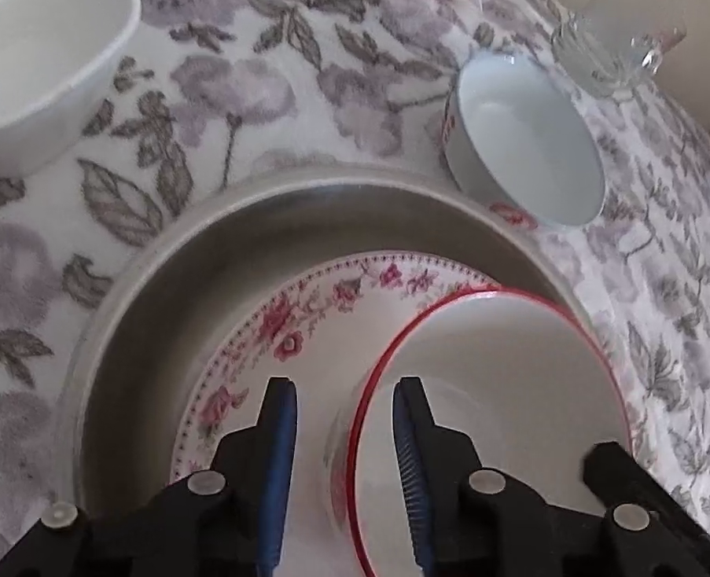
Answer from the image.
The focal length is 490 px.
At what distance from the camera does point (377, 57) appear? No need to be exact. -> From the look of it, point (377, 57) is 280 millimetres from the camera.
Estimate the true distance between point (518, 402) and point (196, 572). No need to be exact. -> The actual distance between point (518, 402) and point (196, 572) is close to 137 millimetres.
I need to know: is point (626, 7) nearer the camera than point (518, 402) is? Reply YES or NO. -> NO
Calculate the distance from point (235, 279) to point (463, 148). No need to be exact. -> The distance separating point (235, 279) and point (463, 148) is roughly 130 millimetres.
Which lies at the greater depth: point (699, 216) or point (235, 279)? -> Of point (699, 216) and point (235, 279), the one farther from the camera is point (699, 216).
Along the viewing direction, how far away is point (196, 572)? No need to be exact. -> Along the camera's viewing axis, point (196, 572) is 57 millimetres out.
Not the pixel distance, the real one: how far is point (626, 7) from point (699, 216)? No need to be exact. -> The straight-line distance between point (626, 7) and point (699, 216) is 245 millimetres.
distance from camera to point (463, 148)? No need to be exact. -> The camera is separated from point (463, 148) by 226 millimetres.
